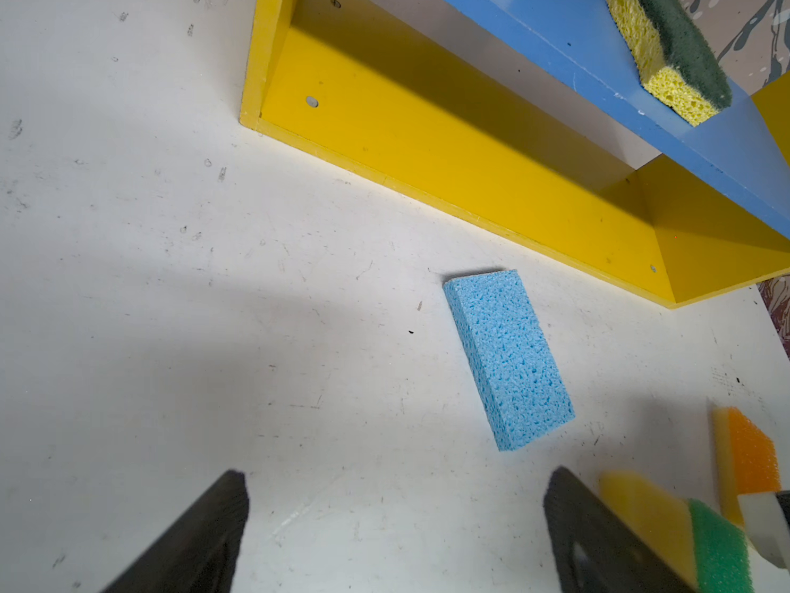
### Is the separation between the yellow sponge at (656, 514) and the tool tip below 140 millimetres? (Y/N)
N

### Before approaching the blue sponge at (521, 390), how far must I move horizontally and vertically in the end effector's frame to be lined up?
It's 94 millimetres right and 99 millimetres down.

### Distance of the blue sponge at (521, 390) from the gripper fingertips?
I estimate 196 millimetres.

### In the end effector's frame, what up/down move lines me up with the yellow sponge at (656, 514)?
Move 176 millimetres down.

